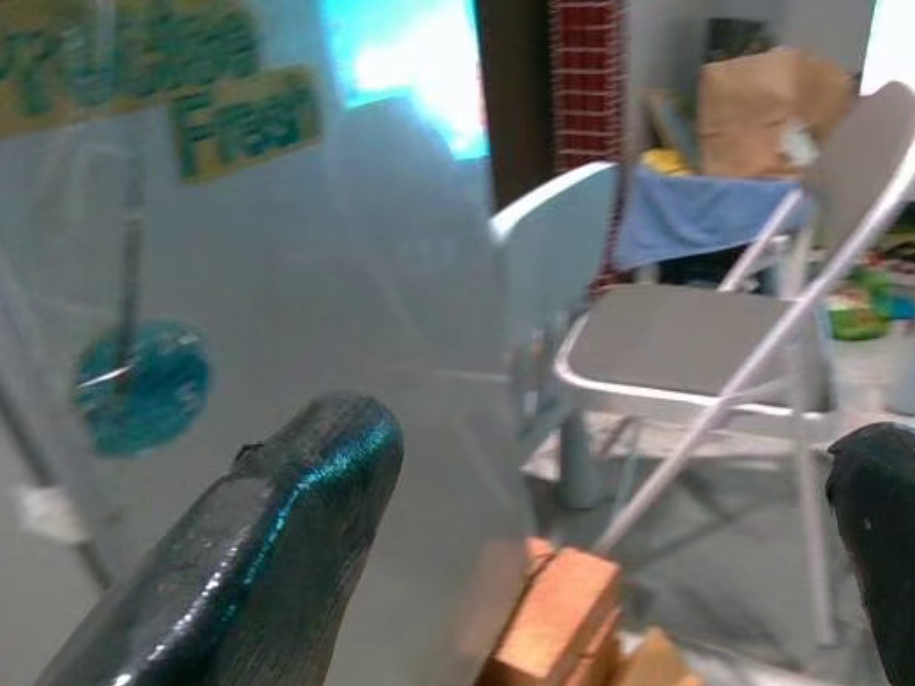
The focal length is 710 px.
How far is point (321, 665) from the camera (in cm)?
8.1
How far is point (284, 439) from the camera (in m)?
0.09
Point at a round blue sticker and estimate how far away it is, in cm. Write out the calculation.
Location: (141, 387)
Edges: (81, 412), (208, 358)
Size in the image = √((208 - 81)² + (412 - 358)²) = 138 px
True size ≈ 7.0 cm
Distance = focal length × true size / size in the image = 710 × 7.0 / 138 = 36.0 cm
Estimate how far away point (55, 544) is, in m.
0.37
